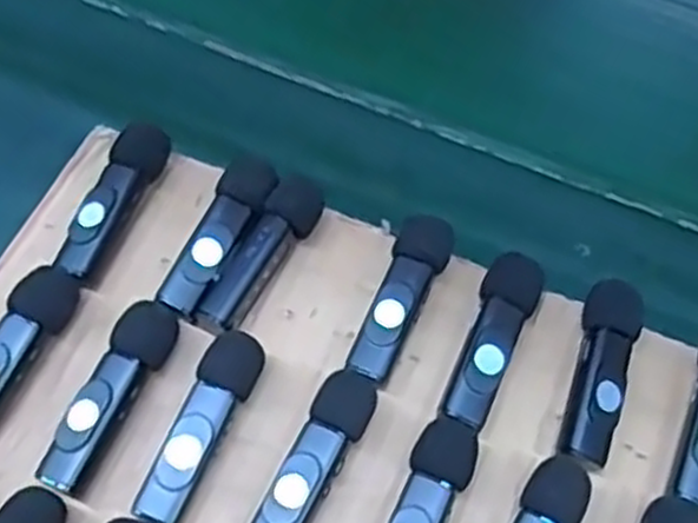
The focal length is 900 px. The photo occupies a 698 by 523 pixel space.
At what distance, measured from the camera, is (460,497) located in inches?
11.38

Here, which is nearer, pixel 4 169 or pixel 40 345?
pixel 40 345

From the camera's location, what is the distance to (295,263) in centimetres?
32.6

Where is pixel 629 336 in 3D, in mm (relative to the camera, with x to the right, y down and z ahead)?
(95, 25, 302)

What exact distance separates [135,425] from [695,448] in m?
0.181

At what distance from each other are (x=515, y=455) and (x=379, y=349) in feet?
0.186

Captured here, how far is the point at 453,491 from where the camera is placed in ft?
0.907

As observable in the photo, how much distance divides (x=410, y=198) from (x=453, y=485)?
12.4 centimetres

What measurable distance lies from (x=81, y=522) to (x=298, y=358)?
0.085 m

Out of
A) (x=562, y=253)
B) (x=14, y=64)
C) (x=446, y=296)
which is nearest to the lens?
(x=446, y=296)

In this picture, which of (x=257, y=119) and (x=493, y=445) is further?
(x=257, y=119)

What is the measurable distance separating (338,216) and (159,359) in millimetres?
84

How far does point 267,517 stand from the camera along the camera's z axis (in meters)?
0.272

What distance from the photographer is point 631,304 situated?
307 millimetres

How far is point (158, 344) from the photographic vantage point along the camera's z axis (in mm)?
302

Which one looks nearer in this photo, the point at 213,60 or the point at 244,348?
the point at 244,348

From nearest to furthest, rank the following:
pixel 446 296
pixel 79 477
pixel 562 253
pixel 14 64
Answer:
pixel 79 477 < pixel 446 296 < pixel 562 253 < pixel 14 64

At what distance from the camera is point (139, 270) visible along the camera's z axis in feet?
1.066

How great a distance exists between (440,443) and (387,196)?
0.111 meters

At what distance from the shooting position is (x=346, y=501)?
28.8cm

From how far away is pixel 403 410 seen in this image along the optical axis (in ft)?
0.989

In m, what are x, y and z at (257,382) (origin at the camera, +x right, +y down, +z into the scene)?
(-0.030, 0.040, 0.301)

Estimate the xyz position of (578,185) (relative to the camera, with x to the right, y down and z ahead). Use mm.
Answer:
(98, -33, 382)
